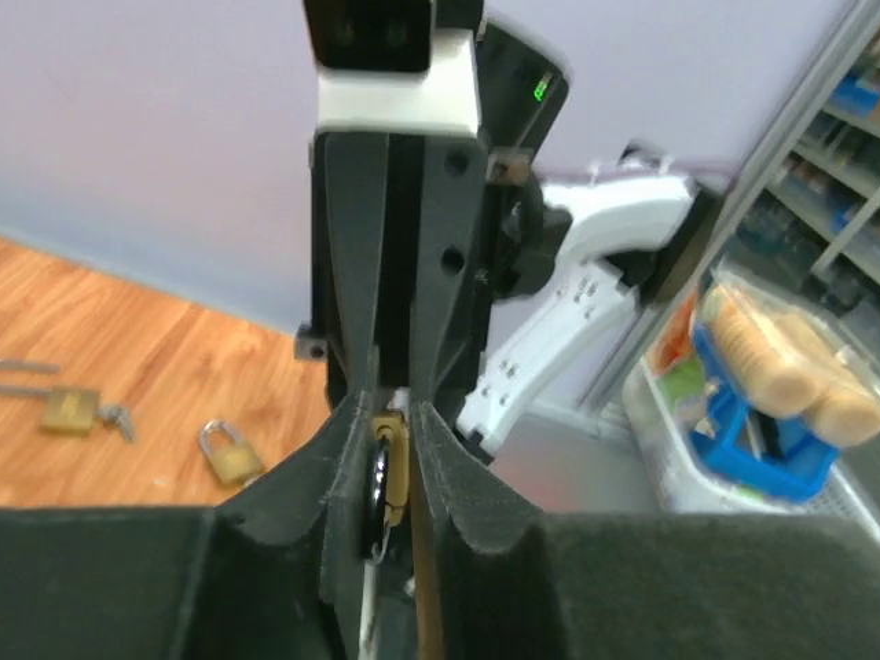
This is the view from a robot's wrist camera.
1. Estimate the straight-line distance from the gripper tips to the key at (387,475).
I estimate 1.9 cm.
